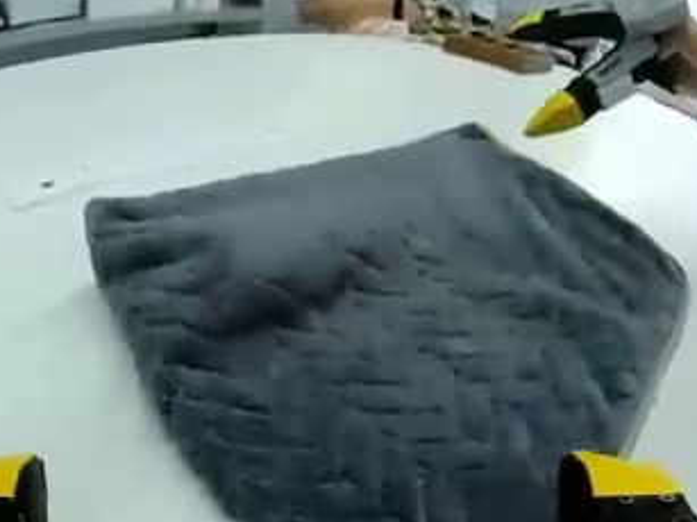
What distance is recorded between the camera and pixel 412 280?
0.243m

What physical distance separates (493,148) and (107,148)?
333 millimetres

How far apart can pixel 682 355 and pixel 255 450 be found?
25.8 cm

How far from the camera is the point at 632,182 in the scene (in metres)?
0.517

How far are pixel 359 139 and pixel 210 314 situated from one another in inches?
12.79

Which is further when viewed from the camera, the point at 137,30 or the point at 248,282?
the point at 137,30

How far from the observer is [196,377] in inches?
6.49

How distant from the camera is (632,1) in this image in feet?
0.906

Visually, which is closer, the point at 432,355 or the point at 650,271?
the point at 432,355

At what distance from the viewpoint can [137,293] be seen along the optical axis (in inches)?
7.01

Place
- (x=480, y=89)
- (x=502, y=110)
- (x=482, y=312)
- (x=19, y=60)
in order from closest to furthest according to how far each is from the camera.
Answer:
(x=482, y=312) → (x=502, y=110) → (x=480, y=89) → (x=19, y=60)

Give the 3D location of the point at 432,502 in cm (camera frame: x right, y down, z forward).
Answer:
(2.9, 7.8, 14.2)

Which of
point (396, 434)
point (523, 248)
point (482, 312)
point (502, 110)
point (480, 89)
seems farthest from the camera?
point (480, 89)

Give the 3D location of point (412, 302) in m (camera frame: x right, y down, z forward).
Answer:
(0.030, 0.020, 0.228)

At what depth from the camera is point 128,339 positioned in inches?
7.11

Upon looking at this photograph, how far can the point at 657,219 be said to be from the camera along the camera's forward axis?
0.429 meters

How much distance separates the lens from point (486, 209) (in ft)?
1.021

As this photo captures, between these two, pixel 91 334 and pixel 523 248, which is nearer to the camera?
pixel 91 334

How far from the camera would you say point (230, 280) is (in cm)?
18.6

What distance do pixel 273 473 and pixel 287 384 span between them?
0.038 m

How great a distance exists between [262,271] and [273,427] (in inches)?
2.57

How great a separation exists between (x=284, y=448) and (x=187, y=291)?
70 millimetres

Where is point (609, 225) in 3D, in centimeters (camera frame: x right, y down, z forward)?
(20.3, -2.6, 33.4)
